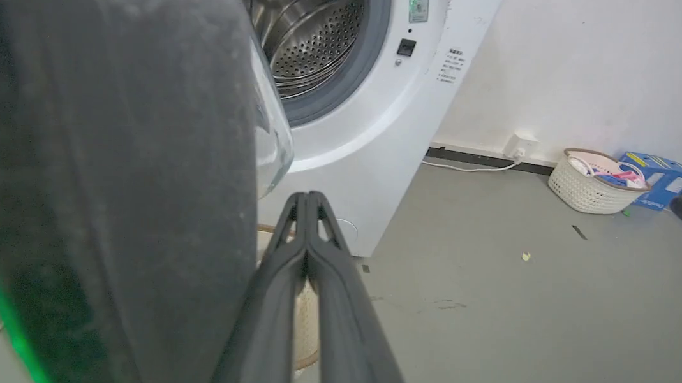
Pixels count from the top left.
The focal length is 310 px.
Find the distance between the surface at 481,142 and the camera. It's about 48.2 inches away.
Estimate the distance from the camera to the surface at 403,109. Roughly 19.3 inches from the viewpoint.
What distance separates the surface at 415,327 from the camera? It's roughly 26.3 inches from the lens.
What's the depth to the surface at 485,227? Estimated at 39.0 inches.
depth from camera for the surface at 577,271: 37.1 inches, roughly.
